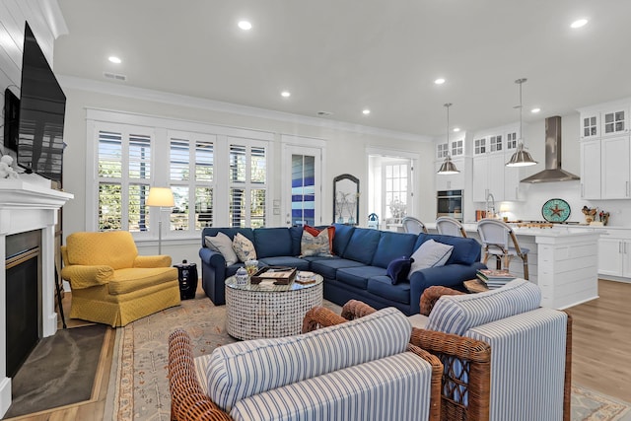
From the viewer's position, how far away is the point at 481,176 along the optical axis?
745 cm

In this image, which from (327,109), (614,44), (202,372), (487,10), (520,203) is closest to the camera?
(202,372)

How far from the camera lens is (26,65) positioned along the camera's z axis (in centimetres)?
211

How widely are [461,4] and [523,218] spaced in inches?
217

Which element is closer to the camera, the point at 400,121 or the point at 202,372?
the point at 202,372

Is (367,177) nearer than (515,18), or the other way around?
(515,18)

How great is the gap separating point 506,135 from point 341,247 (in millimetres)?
4555

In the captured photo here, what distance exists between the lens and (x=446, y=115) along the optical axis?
246 inches

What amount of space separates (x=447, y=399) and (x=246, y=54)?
12.3 ft

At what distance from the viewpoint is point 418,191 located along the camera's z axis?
26.1 ft

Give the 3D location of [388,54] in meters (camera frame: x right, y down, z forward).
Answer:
(0.82, -1.73, 3.82)

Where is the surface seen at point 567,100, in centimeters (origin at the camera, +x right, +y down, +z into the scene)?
(393, -172, 536)

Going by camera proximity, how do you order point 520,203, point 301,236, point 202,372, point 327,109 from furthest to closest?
point 520,203, point 327,109, point 301,236, point 202,372

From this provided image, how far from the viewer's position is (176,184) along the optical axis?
5258 mm

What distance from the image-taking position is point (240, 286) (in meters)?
2.92

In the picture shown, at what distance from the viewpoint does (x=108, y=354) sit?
2662 millimetres

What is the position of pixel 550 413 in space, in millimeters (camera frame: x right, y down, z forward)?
(1033, 892, 1510)

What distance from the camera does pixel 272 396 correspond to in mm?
844

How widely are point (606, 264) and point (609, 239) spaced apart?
42 centimetres

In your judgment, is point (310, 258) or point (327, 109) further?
point (327, 109)

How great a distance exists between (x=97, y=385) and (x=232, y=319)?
1003mm

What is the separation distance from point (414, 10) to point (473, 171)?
5.46m

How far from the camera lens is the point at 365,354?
40.4 inches
